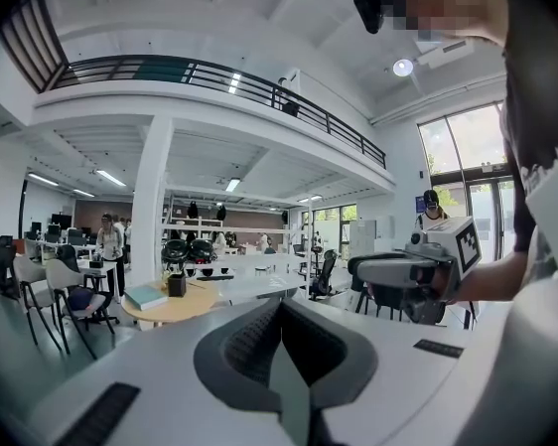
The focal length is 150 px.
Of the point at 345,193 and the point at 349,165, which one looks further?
the point at 345,193

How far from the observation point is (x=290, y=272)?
110.21 inches

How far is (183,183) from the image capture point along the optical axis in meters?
4.07

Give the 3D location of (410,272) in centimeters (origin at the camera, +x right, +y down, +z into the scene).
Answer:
(15.3, 5.8, 13.8)

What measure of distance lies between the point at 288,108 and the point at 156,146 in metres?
2.17

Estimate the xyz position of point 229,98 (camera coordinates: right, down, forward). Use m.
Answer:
(-0.596, -1.518, 1.467)

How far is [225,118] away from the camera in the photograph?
5.068 feet

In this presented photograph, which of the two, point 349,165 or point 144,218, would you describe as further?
point 349,165

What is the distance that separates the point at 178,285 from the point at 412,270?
1.00 meters

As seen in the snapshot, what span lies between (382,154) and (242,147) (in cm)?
416.2

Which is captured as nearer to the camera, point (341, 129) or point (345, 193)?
point (341, 129)

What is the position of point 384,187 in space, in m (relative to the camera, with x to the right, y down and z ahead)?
(2.753, -0.929, 3.389)

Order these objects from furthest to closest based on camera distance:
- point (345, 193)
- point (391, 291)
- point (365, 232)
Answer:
point (345, 193) → point (365, 232) → point (391, 291)

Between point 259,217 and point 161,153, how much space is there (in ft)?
17.52

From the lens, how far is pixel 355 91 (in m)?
3.21

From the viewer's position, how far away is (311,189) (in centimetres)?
427.3

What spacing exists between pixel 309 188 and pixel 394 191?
2.57m

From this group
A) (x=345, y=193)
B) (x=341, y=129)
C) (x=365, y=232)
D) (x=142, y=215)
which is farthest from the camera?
(x=345, y=193)

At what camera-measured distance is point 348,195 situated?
16.841 feet

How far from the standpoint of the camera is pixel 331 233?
603.0 centimetres

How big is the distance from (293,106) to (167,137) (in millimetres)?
2135

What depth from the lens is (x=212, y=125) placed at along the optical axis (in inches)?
59.20

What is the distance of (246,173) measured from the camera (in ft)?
10.40
